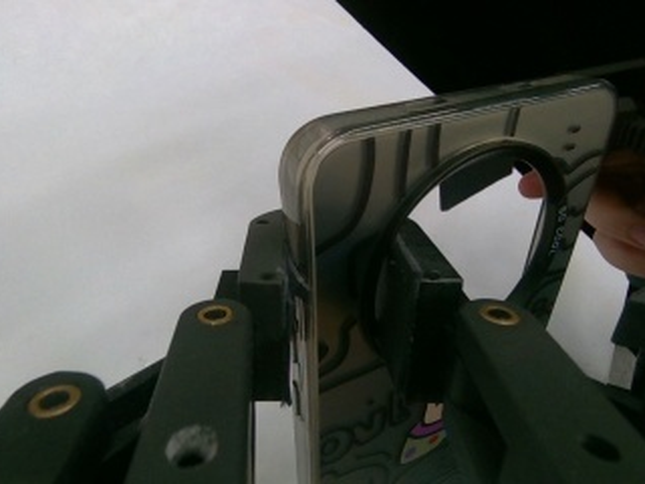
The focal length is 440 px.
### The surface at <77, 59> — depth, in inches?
10.5 inches

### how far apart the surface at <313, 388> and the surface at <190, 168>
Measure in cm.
21.3 centimeters

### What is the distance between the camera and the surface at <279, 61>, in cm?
37.3 centimeters

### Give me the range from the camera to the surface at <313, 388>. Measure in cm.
8.7 centimeters

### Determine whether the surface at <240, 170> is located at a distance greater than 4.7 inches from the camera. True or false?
True

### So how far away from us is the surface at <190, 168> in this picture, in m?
0.269 meters

